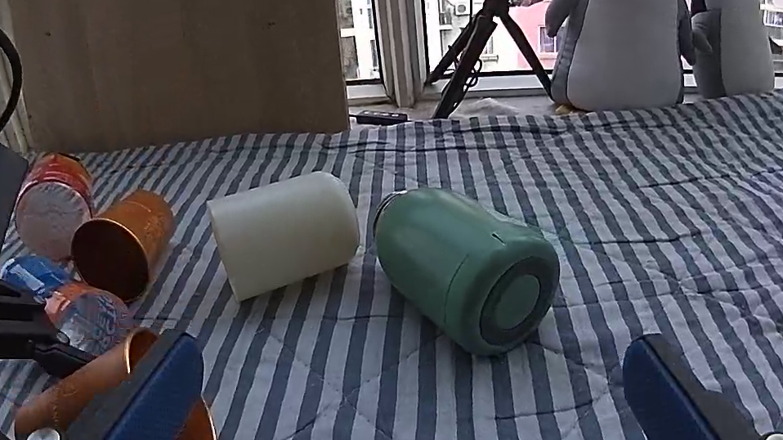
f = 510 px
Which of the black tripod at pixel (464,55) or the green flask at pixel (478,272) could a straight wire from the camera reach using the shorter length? the green flask
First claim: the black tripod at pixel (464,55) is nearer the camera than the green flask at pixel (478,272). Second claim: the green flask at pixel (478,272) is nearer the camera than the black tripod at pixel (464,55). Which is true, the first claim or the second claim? the second claim
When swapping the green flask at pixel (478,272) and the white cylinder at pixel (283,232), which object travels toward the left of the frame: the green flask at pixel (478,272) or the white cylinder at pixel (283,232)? the green flask
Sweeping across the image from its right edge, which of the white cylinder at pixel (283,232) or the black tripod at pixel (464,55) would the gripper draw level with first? the black tripod
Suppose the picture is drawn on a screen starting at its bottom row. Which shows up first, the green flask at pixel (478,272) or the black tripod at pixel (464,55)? the green flask
